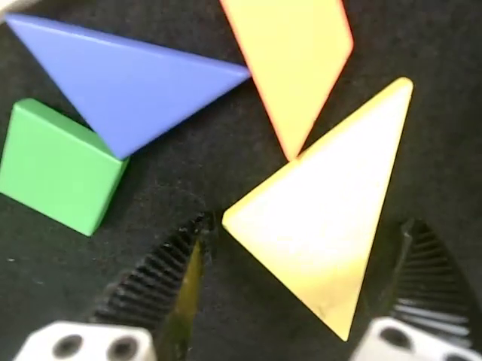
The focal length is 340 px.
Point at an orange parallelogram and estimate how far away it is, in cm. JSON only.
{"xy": [290, 53], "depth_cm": 9.2}
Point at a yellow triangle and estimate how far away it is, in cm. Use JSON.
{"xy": [324, 218], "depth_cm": 12.2}
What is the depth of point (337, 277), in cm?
13.5
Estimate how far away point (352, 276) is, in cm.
13.4
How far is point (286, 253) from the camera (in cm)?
13.0
